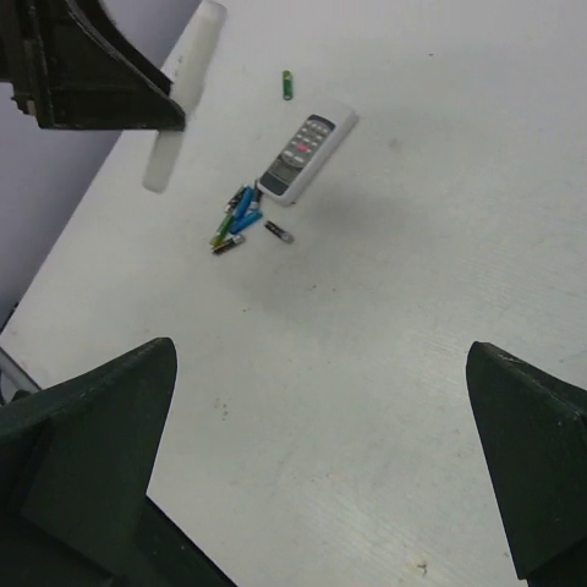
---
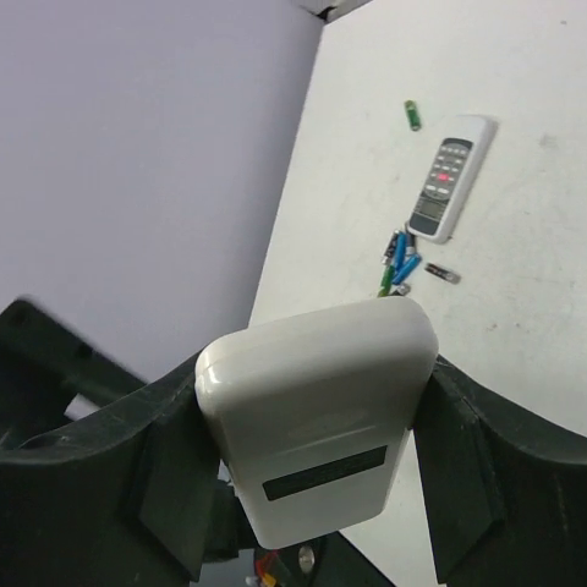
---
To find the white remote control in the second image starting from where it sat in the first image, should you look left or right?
right
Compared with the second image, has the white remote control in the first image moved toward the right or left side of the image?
left
